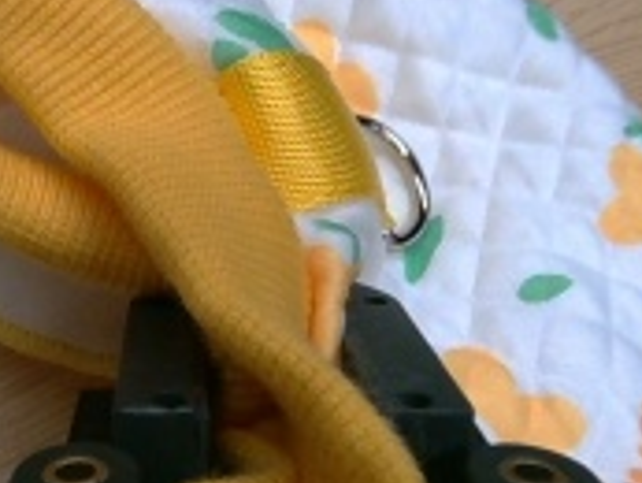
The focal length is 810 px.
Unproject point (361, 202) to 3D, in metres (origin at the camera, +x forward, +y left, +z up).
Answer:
(0.114, -0.005, 0.005)

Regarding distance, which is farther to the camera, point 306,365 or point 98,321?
point 98,321

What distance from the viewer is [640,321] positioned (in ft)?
0.41

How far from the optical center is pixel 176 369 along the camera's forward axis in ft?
0.27

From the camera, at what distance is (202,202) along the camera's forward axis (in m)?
0.09

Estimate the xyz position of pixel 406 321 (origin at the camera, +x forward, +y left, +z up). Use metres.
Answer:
(0.100, -0.010, -0.010)

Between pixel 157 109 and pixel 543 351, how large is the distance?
68 mm

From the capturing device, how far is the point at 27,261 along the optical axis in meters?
0.10

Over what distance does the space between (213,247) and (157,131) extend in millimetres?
15

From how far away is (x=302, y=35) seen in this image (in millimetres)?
153

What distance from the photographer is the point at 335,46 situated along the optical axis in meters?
0.15

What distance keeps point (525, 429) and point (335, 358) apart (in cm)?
3.6

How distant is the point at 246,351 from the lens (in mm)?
82

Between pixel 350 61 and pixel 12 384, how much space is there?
0.274 ft

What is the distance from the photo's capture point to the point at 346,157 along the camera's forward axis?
0.367ft

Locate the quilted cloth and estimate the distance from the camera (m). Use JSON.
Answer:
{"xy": [580, 209], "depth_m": 0.137}

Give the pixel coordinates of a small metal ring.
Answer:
(398,180)

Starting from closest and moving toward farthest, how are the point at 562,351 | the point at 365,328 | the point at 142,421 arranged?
the point at 142,421
the point at 365,328
the point at 562,351

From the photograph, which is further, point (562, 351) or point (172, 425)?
point (562, 351)
